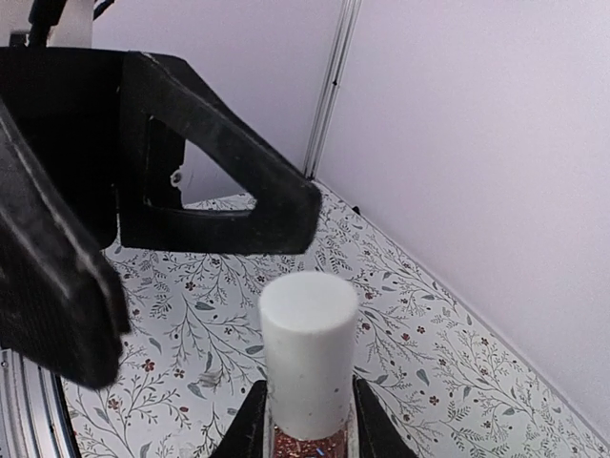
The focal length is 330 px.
<question>Find the depth of the white cap at pixel (309, 354).
a) 10.3 centimeters b) 3.2 centimeters c) 1.8 centimeters d) 5.8 centimeters</question>
<answer>d) 5.8 centimeters</answer>
<question>distance from the polish bottle at pixel (307, 435) to the point at (279, 426) (centimetres)?</question>
<answer>0.7 centimeters</answer>
<question>How much extra distance from the camera does the point at (123, 26) have compared with the polish bottle at pixel (307, 435)?
a) 69.3 centimeters b) 20.6 centimeters c) 37.8 centimeters</question>
<answer>c) 37.8 centimeters</answer>
<question>Depth estimate for the point at (279, 426), please.
a) 3.6 centimeters b) 7.1 centimeters c) 5.1 centimeters d) 10.0 centimeters</question>
<answer>b) 7.1 centimeters</answer>
<question>between the point at (114, 410) and the point at (550, 301) which is further from camera
a) the point at (114, 410) b) the point at (550, 301)</question>
<answer>b) the point at (550, 301)</answer>
<question>Check whether the distance from the camera to the point at (484, 343) is below 20 centimeters.
a) No b) Yes</question>
<answer>a) No</answer>
<question>I'm wondering how far the white cap at pixel (309, 354) is from the point at (123, 26).
a) 282.4 centimeters b) 134.7 centimeters c) 64.2 centimeters d) 30.6 centimeters</question>
<answer>c) 64.2 centimeters</answer>
